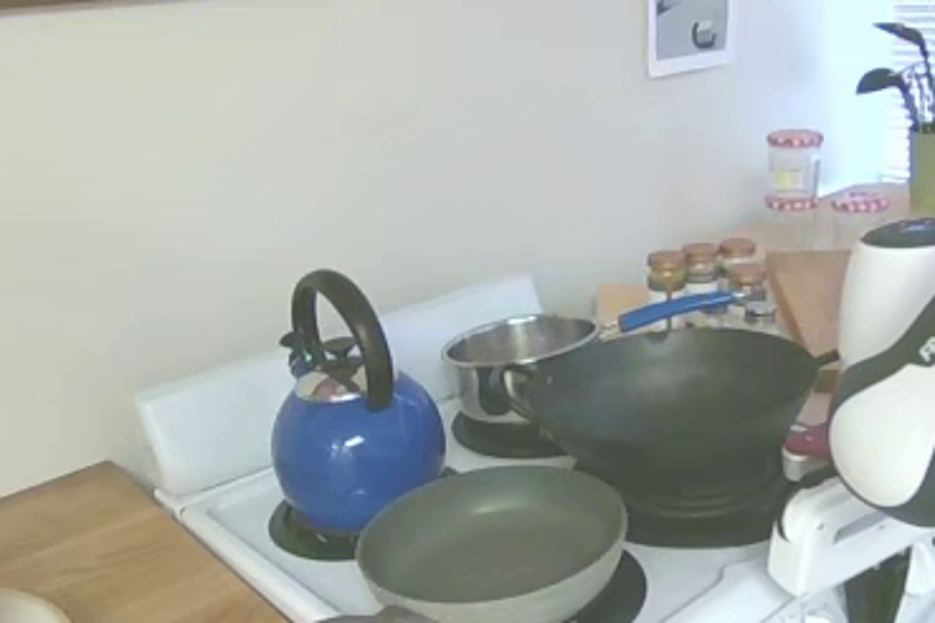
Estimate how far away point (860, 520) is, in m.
0.701
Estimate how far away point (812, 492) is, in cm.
68.1
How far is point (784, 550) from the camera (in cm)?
69.4
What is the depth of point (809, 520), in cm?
67.3
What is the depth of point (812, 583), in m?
0.696
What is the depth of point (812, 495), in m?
0.682
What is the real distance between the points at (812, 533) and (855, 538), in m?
0.047
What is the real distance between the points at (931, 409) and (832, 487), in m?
0.187
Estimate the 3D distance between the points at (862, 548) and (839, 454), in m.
0.176
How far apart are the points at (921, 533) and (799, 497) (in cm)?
13.1
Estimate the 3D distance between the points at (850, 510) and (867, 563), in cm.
6.3
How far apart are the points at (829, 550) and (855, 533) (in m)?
0.024
